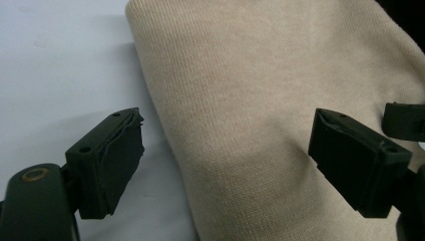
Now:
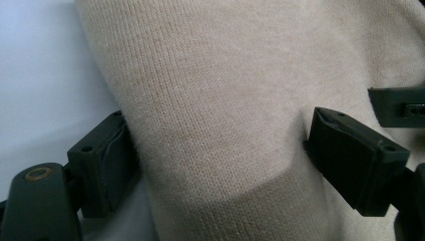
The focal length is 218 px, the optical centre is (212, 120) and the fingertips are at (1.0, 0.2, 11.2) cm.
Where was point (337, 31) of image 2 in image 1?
[345, 62]
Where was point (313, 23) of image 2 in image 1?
[321, 58]
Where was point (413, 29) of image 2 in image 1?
[407, 62]
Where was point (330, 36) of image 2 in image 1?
[337, 68]
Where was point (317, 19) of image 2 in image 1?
[325, 54]
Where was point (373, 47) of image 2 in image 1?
[377, 75]
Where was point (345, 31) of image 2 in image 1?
[353, 61]
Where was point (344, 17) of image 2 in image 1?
[351, 49]
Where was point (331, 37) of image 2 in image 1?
[338, 69]
